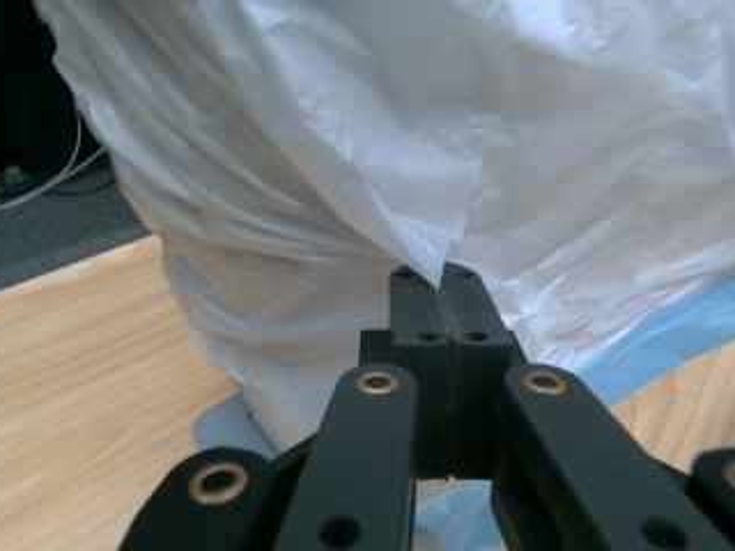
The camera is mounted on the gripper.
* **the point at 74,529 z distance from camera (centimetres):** 24.4
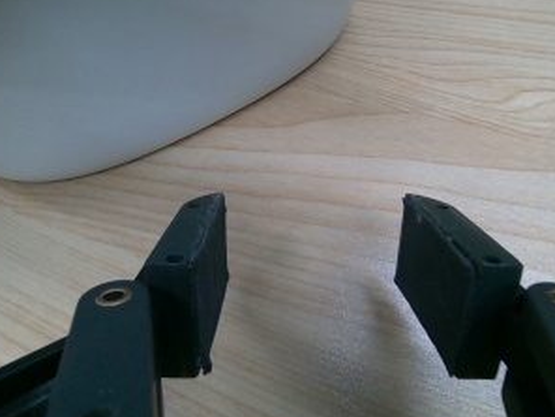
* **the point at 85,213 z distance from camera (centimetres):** 13.8
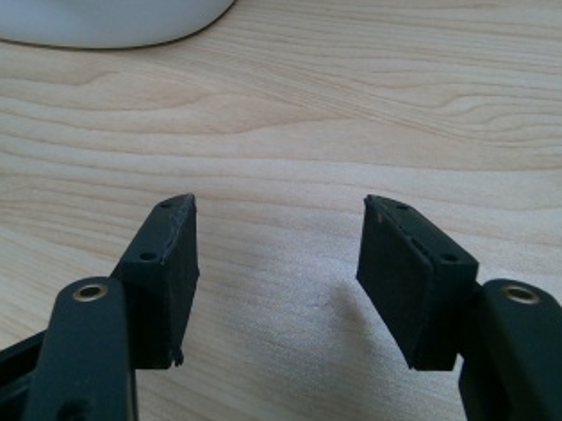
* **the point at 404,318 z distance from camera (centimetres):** 8.3
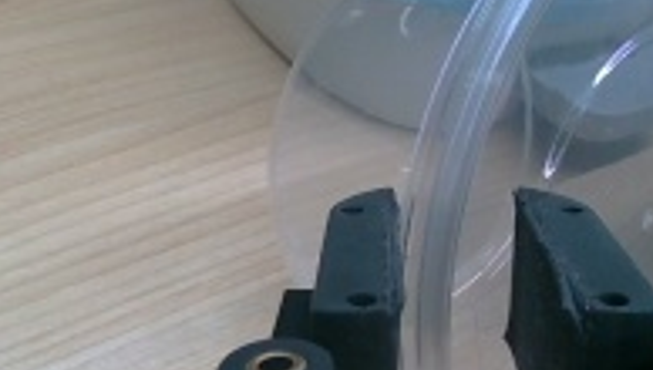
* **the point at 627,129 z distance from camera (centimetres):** 15.9
